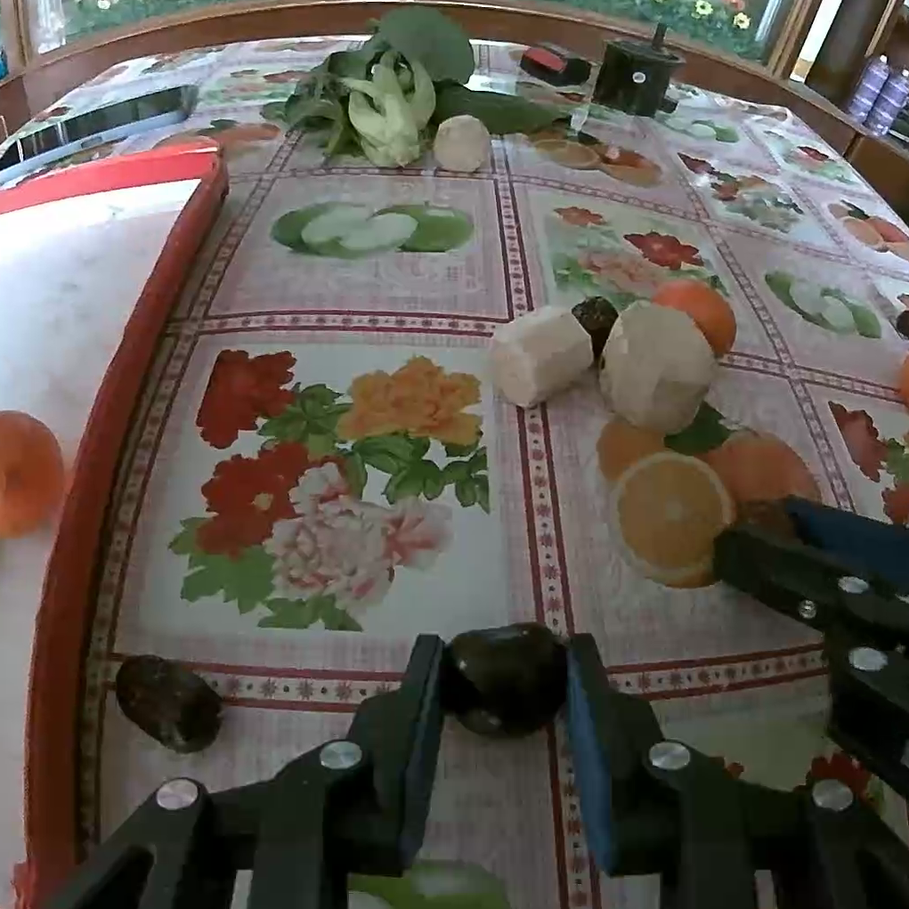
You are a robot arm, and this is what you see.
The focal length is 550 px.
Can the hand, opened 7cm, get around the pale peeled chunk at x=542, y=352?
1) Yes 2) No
1
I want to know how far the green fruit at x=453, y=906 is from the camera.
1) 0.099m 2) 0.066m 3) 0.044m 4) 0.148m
1
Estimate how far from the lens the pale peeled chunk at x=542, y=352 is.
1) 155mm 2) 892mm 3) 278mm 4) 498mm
1
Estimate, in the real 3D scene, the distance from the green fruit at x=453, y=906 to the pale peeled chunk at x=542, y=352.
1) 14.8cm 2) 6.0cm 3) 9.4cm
1
